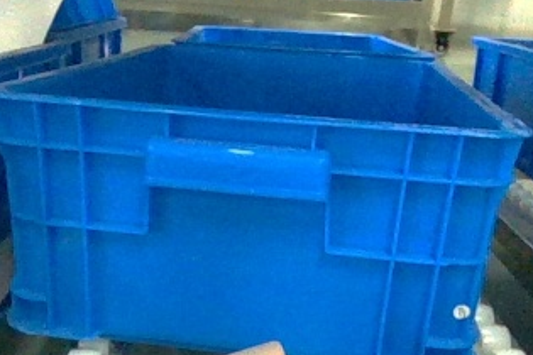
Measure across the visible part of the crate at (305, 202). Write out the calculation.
Real size ≈ 28.9 cm
Endpoints: (6, 165), (493, 226)
Size in the image = √((493 − 6)² + (226 − 165)²) = 491 px
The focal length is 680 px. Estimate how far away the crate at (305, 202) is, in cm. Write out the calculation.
Depth = focal length × real size / size in the image = 680 × 28.9 / 491 = 40.0 cm
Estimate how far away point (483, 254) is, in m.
0.397
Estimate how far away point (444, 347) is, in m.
0.413
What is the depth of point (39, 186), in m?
0.407
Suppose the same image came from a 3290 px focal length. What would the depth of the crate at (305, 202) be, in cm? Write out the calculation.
Depth = focal length × real size / size in the image = 3290 × 28.9 / 491 = 193.6 cm
